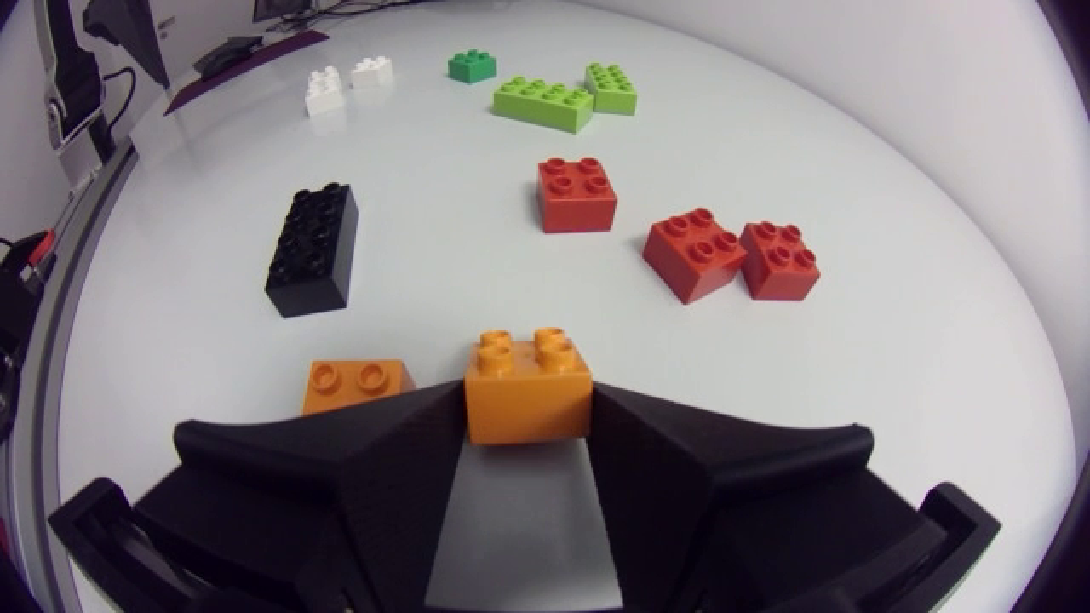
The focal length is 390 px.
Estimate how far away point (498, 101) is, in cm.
24.8
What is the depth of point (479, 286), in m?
0.154
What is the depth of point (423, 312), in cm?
14.5
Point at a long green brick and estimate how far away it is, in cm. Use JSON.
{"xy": [610, 87], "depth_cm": 25.5}
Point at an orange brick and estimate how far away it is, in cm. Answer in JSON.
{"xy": [528, 375], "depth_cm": 9.4}
